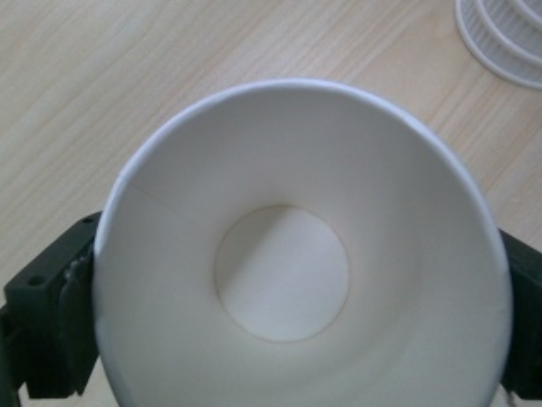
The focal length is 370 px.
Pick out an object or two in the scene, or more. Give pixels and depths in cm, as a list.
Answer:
- cup (295, 280): 12.7 cm

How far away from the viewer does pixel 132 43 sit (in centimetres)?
17.7

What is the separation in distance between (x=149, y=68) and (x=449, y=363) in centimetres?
16.9

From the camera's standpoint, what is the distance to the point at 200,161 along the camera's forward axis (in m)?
0.086

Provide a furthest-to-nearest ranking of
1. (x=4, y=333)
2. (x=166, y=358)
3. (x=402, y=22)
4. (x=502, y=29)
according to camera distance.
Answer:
(x=402, y=22)
(x=502, y=29)
(x=166, y=358)
(x=4, y=333)

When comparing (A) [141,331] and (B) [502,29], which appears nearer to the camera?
(A) [141,331]

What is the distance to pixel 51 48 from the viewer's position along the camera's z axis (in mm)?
176

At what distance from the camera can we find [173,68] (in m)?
0.175

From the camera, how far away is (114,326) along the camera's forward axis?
69mm

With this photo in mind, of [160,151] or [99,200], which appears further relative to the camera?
[99,200]

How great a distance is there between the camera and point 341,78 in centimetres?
17.4

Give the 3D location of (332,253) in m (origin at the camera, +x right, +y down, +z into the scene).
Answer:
(0.021, 0.017, 0.128)

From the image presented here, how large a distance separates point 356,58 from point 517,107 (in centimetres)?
7.4

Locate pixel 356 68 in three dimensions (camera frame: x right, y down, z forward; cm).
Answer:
(3.9, -6.3, 17.5)

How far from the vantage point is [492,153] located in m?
0.169

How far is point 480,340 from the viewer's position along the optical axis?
66 millimetres

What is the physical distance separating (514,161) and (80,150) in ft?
0.643
